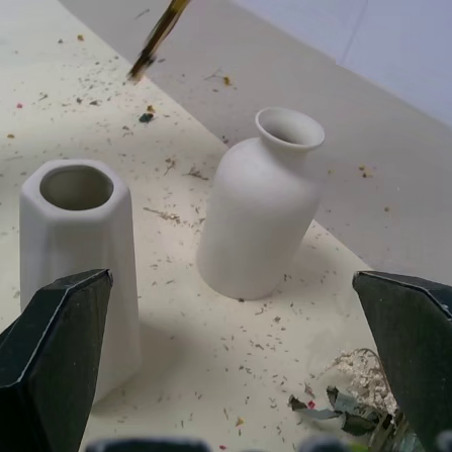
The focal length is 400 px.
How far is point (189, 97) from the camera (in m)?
0.54
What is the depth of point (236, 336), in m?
0.30
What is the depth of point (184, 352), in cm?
28.4
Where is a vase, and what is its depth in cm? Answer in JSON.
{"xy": [263, 202], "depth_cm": 25.6}
